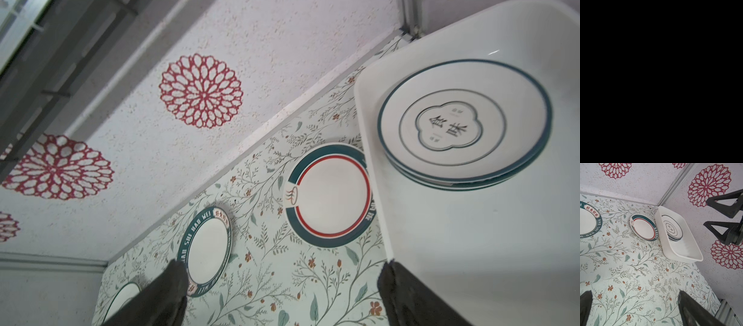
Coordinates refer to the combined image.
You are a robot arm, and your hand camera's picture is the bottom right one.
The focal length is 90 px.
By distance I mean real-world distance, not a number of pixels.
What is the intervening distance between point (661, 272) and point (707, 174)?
59.9 cm

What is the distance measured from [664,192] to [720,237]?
1.814 ft

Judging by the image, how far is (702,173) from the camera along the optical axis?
637 millimetres

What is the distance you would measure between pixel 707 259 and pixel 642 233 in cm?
46.4

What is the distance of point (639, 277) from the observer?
1.127 ft

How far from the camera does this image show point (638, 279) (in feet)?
1.10

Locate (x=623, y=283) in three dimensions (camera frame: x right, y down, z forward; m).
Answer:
(-0.129, 0.126, 0.290)

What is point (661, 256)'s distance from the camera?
1.596ft

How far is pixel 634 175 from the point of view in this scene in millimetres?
482

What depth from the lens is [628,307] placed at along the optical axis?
26.8 cm

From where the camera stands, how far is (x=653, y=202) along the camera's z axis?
2.461ft

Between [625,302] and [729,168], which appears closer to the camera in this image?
[625,302]

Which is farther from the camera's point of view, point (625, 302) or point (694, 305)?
point (625, 302)

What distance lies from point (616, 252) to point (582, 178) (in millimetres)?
366

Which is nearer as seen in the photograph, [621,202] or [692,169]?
[621,202]

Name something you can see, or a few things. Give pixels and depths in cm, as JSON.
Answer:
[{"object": "plastic bin", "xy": [665, 242], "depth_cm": 49.1}]

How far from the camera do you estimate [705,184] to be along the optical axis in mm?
640

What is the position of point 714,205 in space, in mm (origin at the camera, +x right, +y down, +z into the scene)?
(124, -93, 272)
